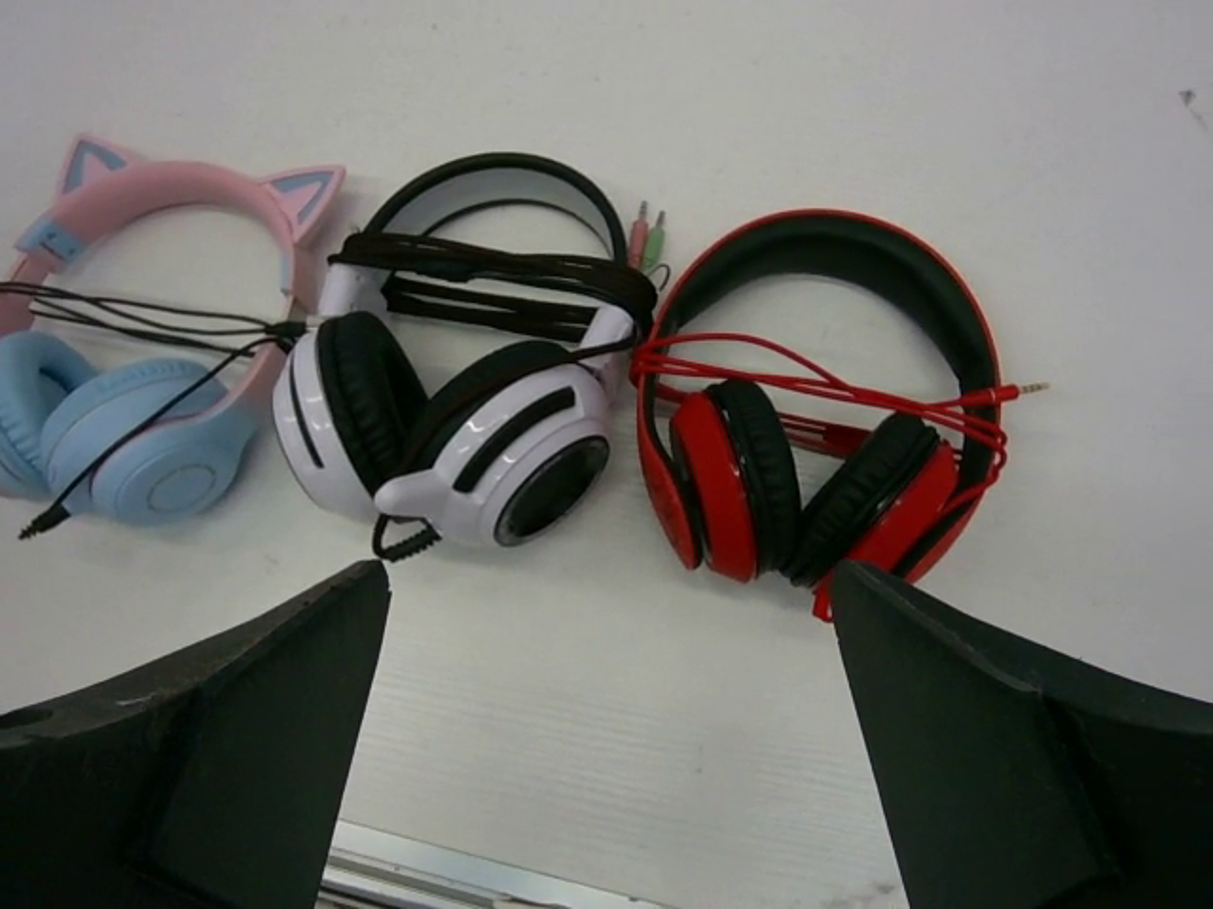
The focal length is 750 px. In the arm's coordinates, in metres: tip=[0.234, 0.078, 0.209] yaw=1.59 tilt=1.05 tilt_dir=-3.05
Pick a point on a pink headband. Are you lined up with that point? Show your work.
Pink headband: pixel (110, 188)
Going straight down, the gripper lands at: (670, 596)
Offset right in the image ≈ -0.306 m
Offset up in the image ≈ 0.229 m
Image right, in the arm's axes = (cos(yaw), sin(yaw)) = (cos(1.59), sin(1.59)) = (-0.019, 1.000)
Image up, in the arm's axes = (-sin(yaw), cos(yaw)) = (-1.000, -0.019)
Move = offset right × image right + offset up × image up = -0.306 × (-0.019, 1.000) + 0.229 × (-1.000, -0.019) = (-0.223, -0.310) m
Target = tip + move = (0.234, 0.078) + (-0.223, -0.310) = (0.011, -0.232) m
Length of the move = √((-0.223)² + (-0.310)²) = 0.382 m
Lined up (within 0.02 m)? 0.382 ≥ 0.02, so no
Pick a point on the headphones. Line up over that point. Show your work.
Headphones: pixel (903, 493)
Going straight down, the gripper lands at: (670, 596)
Offset right in the image ≈ 0.093 m
Offset up in the image ≈ 0.034 m
Image right, in the arm's axes = (cos(yaw), sin(yaw)) = (cos(1.59), sin(1.59)) = (-0.019, 1.000)
Image up, in the arm's axes = (-sin(yaw), cos(yaw)) = (-1.000, -0.019)
Move = offset right × image right + offset up × image up = 0.093 × (-0.019, 1.000) + 0.034 × (-1.000, -0.019) = (-0.036, 0.092) m
Target = tip + move = (0.234, 0.078) + (-0.036, 0.092) = (0.198, 0.170) m
Length of the move = √((-0.036)² + 0.092²) = 0.099 m
Already lined up (within 0.02 m)? 0.099 ≥ 0.02, so no
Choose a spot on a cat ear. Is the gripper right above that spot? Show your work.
Cat ear: pixel (306, 194)
Going straight down, the gripper lands at: (670, 596)
Offset right in the image ≈ -0.188 m
Offset up in the image ≈ 0.215 m
Image right, in the arm's axes = (cos(yaw), sin(yaw)) = (cos(1.59), sin(1.59)) = (-0.019, 1.000)
Image up, in the arm's axes = (-sin(yaw), cos(yaw)) = (-1.000, -0.019)
Move = offset right × image right + offset up × image up = -0.188 × (-0.019, 1.000) + 0.215 × (-1.000, -0.019) = (-0.211, -0.192) m
Target = tip + move = (0.234, 0.078) + (-0.211, -0.192) = (0.023, -0.114) m
Length of the move = √((-0.211)² + (-0.192)²) = 0.285 m
Lined up (within 0.02 m)? 0.285 ≥ 0.02, so no
